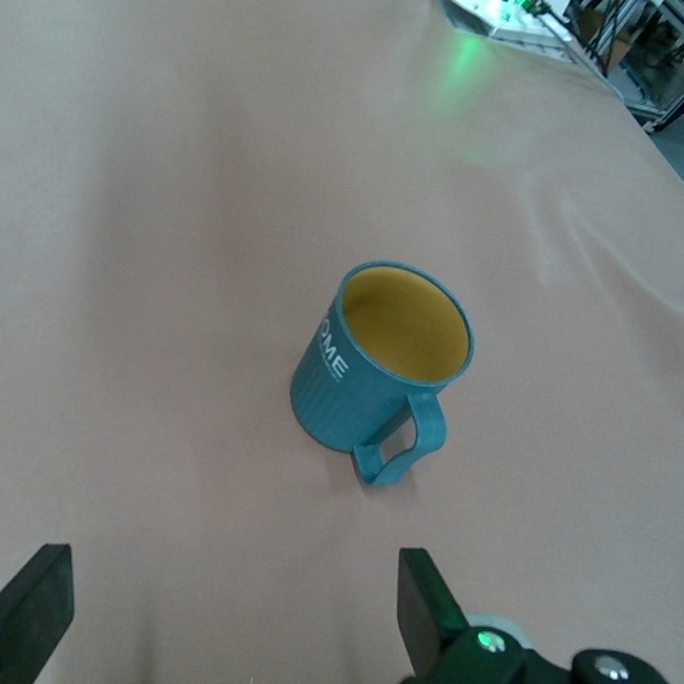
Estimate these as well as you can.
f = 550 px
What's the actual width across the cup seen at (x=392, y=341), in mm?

It measures about 74 mm.

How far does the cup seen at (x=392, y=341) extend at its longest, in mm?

around 114 mm

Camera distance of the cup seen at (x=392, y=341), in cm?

34.7 cm or so.

